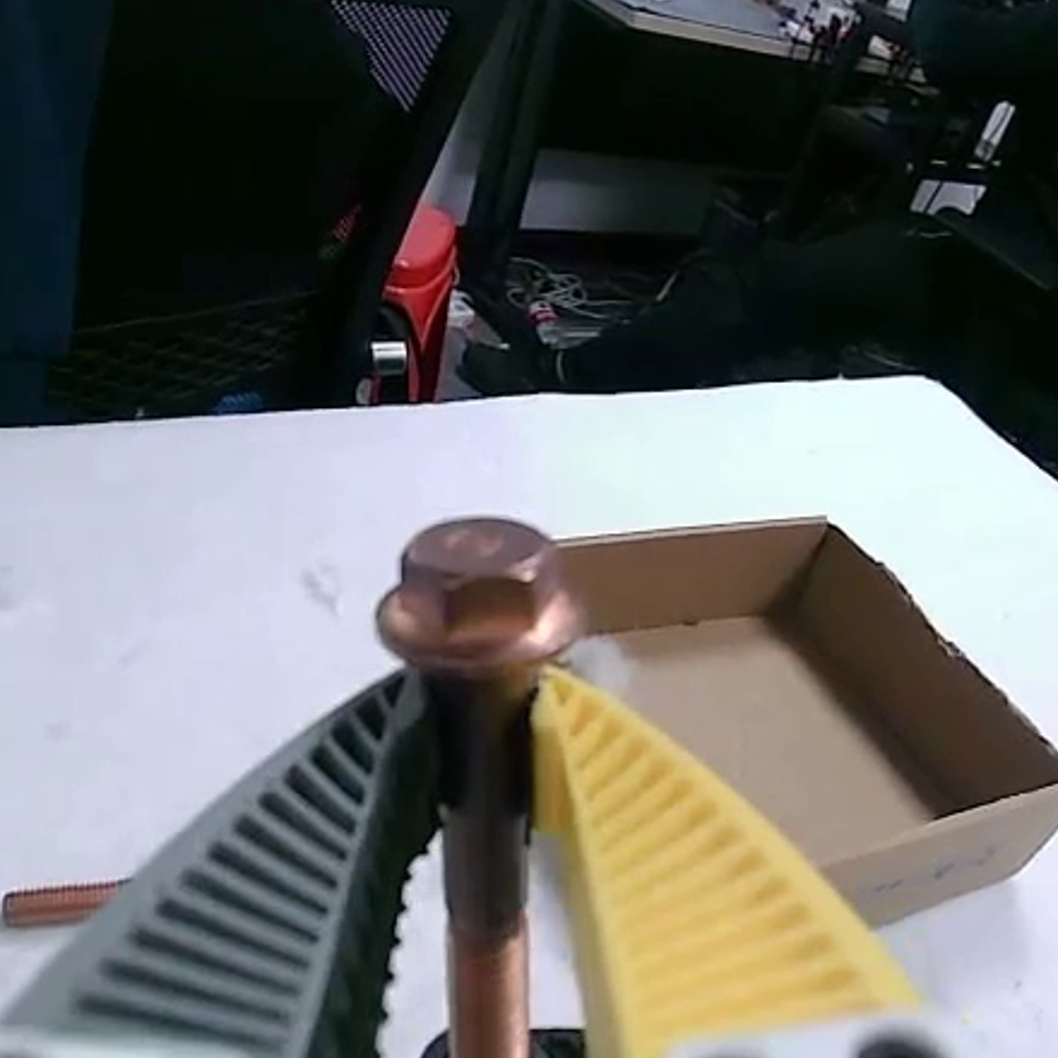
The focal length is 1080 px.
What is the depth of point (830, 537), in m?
0.450
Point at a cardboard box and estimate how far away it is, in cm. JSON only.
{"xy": [782, 655], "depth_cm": 44.8}
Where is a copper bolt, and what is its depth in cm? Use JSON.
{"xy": [54, 902], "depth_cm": 28.3}
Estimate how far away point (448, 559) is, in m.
0.107
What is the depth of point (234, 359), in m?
0.682
